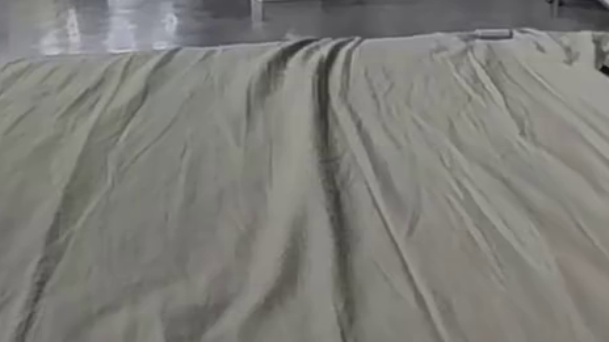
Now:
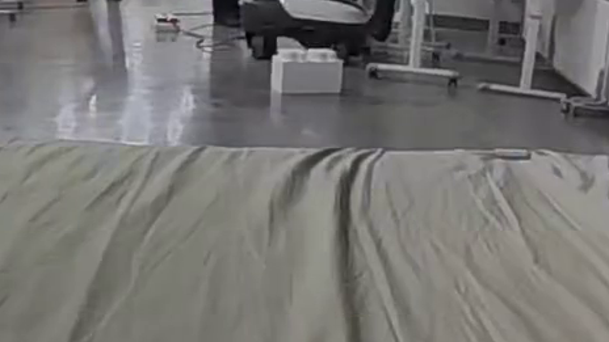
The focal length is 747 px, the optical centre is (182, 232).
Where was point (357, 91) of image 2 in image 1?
out of view
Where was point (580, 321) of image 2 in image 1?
[571, 188]
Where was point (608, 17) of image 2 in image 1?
out of view
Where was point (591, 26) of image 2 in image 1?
out of view
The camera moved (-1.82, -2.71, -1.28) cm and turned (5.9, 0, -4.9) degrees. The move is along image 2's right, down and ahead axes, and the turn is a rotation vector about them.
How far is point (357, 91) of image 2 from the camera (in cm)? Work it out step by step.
Same point in image 1: out of view, so can't triangulate
Depth by eye ≈ 362.8 cm
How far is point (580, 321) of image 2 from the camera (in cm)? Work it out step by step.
Same point in image 1: (571, 188)
Lens distortion: too large to triangulate
Depth by eye ≈ 59.0 cm
